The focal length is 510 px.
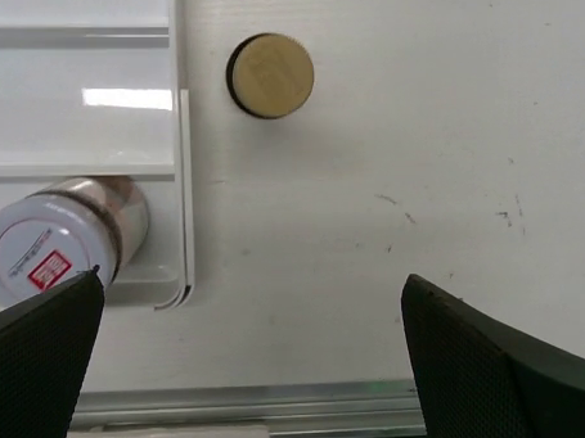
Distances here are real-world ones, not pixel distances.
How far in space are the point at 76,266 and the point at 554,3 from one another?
323 millimetres

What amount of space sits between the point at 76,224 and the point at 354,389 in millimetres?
253

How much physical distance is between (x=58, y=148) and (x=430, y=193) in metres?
0.24

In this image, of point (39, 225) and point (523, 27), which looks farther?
point (523, 27)

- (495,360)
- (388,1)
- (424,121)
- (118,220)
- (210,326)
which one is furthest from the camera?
(210,326)

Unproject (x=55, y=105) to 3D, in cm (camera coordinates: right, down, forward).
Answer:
(-14.5, -6.9, 30.3)

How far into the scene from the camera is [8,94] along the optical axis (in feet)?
0.98

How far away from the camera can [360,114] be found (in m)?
0.33

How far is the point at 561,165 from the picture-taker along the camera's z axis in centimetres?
35.1

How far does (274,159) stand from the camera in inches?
13.04

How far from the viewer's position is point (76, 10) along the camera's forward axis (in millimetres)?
292

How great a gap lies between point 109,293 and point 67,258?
0.10 meters

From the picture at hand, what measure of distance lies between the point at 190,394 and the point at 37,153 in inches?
7.99

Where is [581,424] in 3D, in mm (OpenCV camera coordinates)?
(37, 26, 65)

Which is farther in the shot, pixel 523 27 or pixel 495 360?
pixel 523 27

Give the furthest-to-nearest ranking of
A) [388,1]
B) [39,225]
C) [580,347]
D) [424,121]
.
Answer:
[580,347] → [424,121] → [388,1] → [39,225]

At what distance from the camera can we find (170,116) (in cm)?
31.1

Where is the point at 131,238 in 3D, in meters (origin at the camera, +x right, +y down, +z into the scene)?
(-0.089, 0.011, 0.276)

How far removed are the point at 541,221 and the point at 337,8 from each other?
204mm

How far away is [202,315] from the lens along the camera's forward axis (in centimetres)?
35.5

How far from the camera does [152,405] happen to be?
37.2cm

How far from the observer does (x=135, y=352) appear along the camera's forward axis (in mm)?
357
